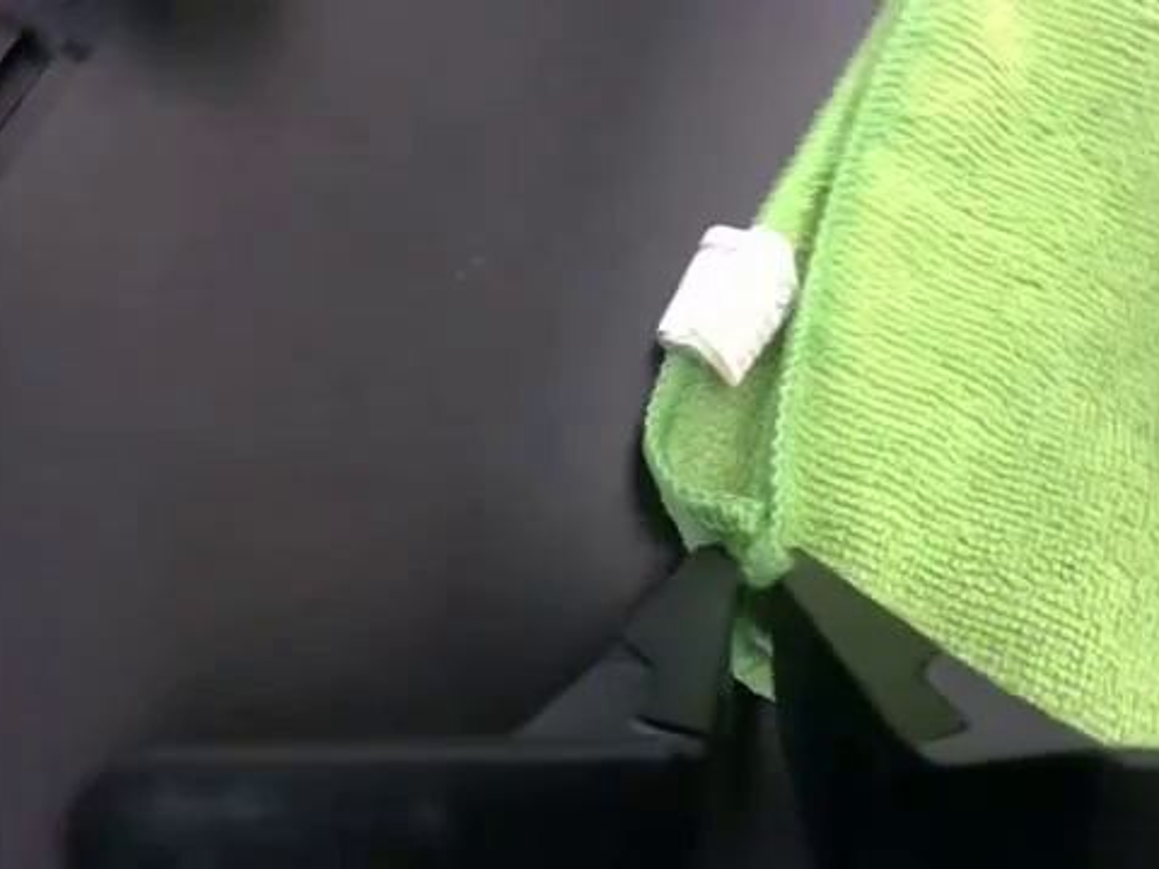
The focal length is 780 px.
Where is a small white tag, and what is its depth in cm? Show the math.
Location: (730, 305)
Opposite edges: (687, 273), (780, 323)
Apparent span = √((780 - 687)² + (323 - 273)²) = 106 px
Actual span ≈ 1.8 cm
Depth = focal length × actual span / apparent span = 780 × 1.8 / 106 = 13.2 cm
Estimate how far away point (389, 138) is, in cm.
12.9
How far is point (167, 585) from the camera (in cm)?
10.5
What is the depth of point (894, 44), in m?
0.14
